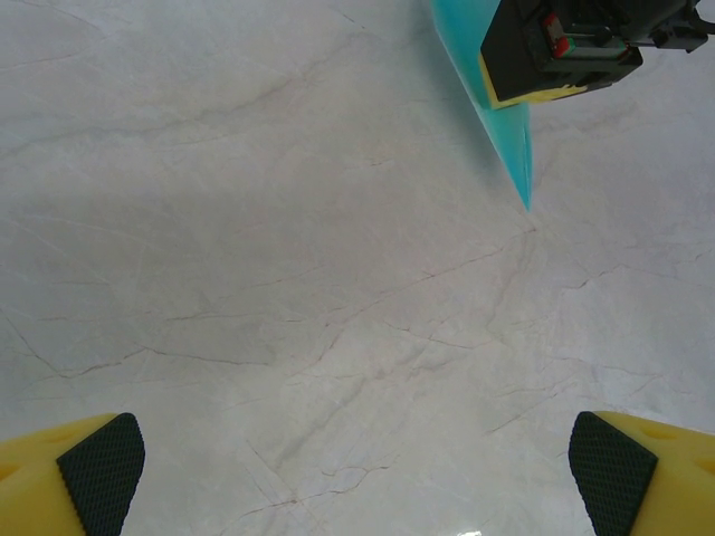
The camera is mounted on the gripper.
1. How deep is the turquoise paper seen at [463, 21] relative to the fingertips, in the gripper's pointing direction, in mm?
276 mm from the fingertips.
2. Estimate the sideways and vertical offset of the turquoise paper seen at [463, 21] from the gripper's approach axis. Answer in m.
Move 0.077 m to the right and 0.094 m up.
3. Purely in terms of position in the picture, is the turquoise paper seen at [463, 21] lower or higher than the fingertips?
In the picture, the turquoise paper seen at [463, 21] appears higher than the fingertips.
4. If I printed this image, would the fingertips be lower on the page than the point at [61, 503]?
No.
